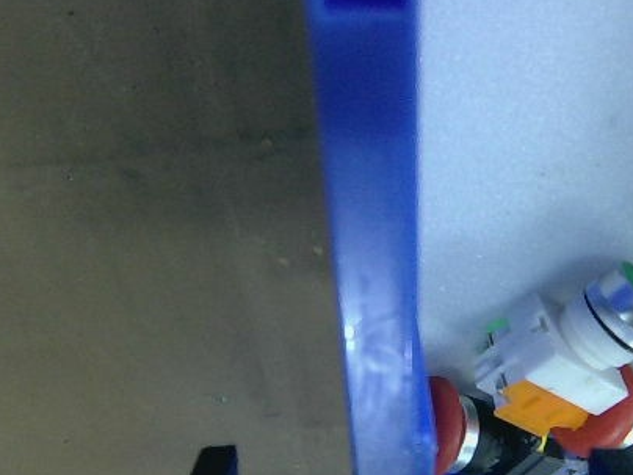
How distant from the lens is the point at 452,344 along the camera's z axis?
285mm

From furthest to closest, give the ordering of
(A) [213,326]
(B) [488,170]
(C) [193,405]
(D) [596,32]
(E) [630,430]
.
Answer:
1. (C) [193,405]
2. (A) [213,326]
3. (E) [630,430]
4. (B) [488,170]
5. (D) [596,32]

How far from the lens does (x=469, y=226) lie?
24.9 centimetres

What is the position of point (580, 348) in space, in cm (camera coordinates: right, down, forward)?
(9.2, 3.9, 24.9)

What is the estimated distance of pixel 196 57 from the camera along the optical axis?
0.224 metres

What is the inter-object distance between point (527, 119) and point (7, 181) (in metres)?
0.175

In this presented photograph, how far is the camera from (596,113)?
21.8cm

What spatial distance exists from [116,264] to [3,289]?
0.047 metres

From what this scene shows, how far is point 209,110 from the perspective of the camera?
0.236 meters

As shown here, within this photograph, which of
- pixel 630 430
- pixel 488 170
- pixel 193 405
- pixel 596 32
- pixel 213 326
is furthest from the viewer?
pixel 193 405

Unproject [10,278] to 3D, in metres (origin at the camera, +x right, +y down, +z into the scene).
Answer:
(-0.117, 0.016, 0.282)

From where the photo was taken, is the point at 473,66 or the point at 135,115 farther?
the point at 135,115

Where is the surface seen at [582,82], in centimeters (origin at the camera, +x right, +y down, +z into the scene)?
(7.8, -4.6, 21.2)

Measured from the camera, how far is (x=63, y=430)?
34.3 cm

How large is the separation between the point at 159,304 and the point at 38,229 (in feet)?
0.178

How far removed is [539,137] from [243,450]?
0.708 feet

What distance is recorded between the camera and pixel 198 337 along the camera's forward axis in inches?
11.96

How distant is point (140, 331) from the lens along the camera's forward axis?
301 mm

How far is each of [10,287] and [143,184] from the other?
0.076m

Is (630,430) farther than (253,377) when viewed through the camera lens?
No

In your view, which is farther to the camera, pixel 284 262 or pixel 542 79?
pixel 284 262

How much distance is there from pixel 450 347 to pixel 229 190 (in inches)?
4.24

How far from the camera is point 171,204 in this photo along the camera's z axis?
0.260 m
